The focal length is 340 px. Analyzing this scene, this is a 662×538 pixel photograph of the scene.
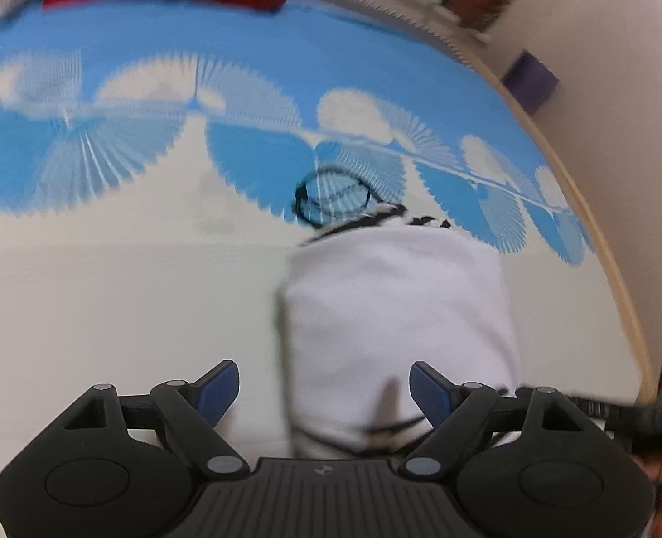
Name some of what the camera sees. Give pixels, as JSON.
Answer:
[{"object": "small garment", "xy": [399, 309]}]

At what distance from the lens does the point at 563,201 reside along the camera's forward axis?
2.415 ft

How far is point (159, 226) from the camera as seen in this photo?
0.259m

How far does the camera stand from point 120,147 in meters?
0.281

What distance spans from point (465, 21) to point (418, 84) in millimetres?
828

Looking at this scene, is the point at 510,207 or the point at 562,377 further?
the point at 510,207

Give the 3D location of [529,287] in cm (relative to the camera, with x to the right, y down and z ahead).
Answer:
(31.1, 2.5, 46.1)

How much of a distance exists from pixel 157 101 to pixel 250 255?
24.6 cm

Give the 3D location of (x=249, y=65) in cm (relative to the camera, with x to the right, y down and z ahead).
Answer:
(-12.6, -32.1, 44.6)

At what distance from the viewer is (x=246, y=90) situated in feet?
1.335

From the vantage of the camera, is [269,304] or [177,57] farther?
[177,57]

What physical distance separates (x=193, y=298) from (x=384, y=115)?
44.2 cm

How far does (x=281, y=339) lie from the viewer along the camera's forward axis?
250mm

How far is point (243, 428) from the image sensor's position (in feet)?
0.671

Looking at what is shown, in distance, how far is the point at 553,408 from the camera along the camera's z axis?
7.5 centimetres

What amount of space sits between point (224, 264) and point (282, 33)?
1.840ft

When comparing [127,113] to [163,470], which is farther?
[127,113]

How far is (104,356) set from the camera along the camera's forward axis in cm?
18.9
